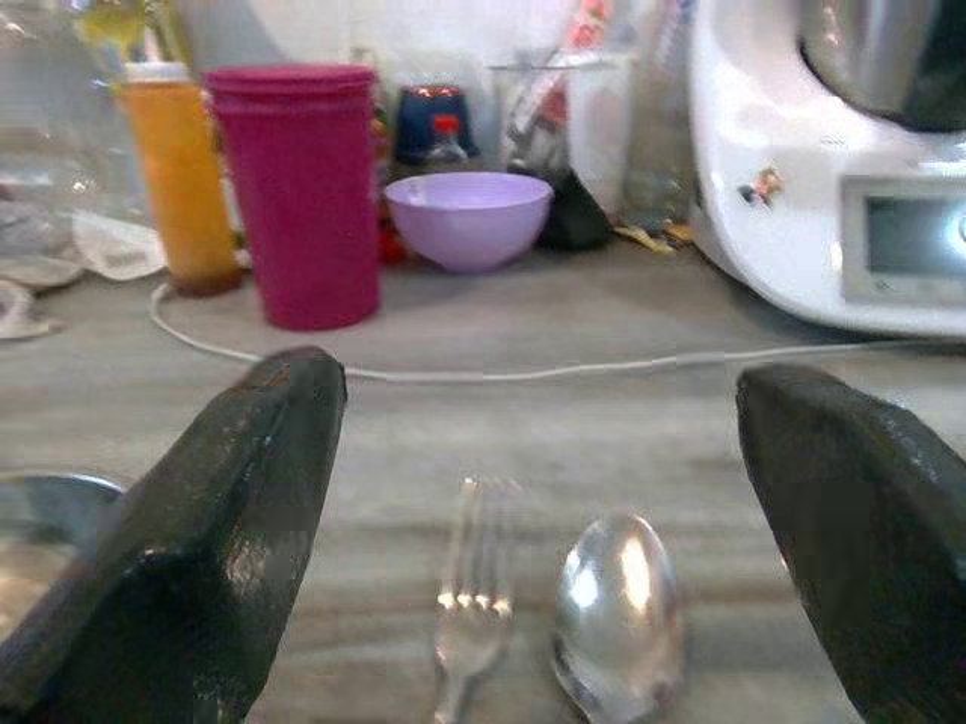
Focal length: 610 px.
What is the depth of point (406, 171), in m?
0.588
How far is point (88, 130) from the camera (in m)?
0.631
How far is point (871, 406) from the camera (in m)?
0.075
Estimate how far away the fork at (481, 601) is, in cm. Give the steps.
True size: about 2.6 cm
Edges: (436, 599), (512, 603)
Apparent size = sqrt((512 - 436)^2 + (603 - 599)^2) = 76 px
Depth = focal length * true size / apparent size = 610 * 2.6 / 76 = 20.9 cm
